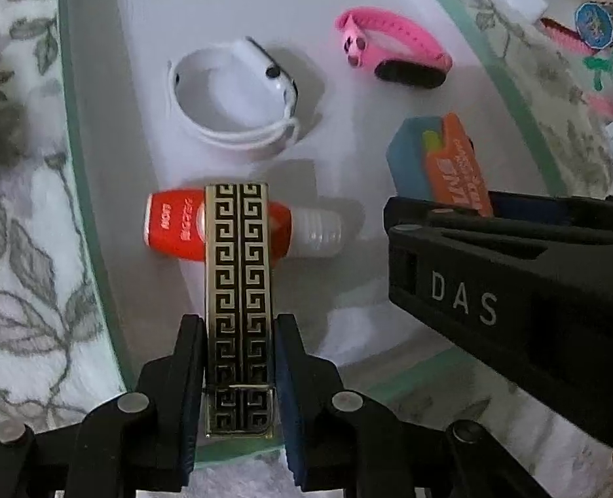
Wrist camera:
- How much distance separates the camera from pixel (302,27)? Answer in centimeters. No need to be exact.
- 20 centimeters
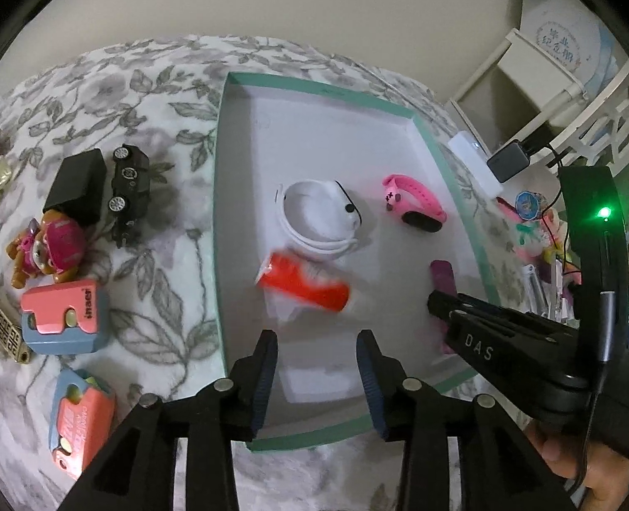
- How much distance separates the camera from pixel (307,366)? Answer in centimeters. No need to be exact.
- 14 centimeters
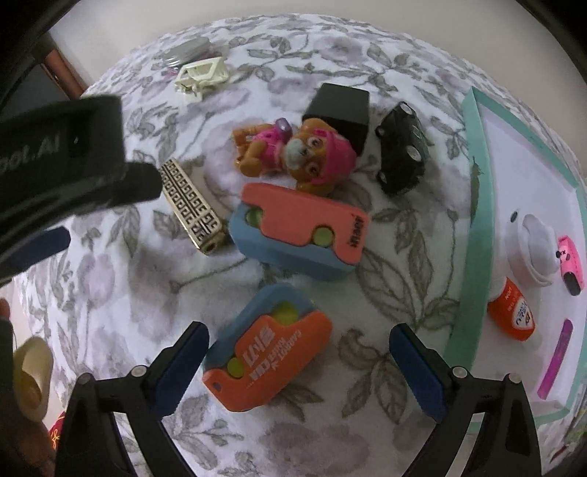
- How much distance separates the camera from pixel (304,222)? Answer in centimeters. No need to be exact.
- 11 centimeters
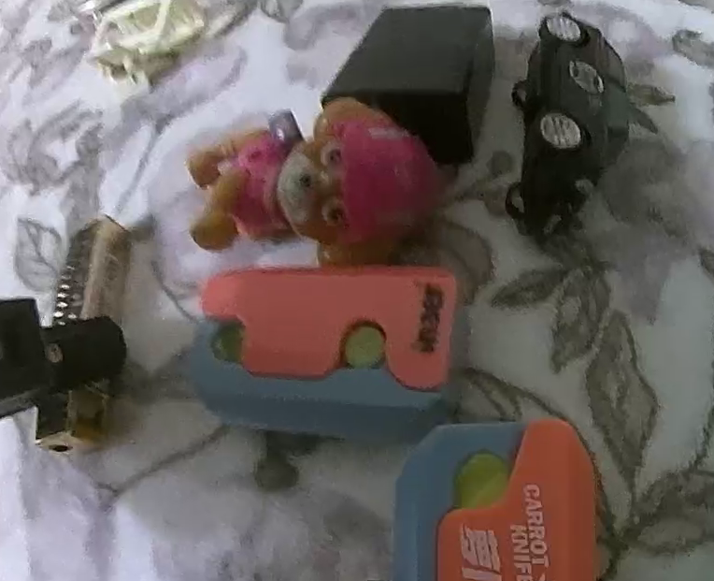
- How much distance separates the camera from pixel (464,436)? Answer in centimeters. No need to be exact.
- 11 centimeters
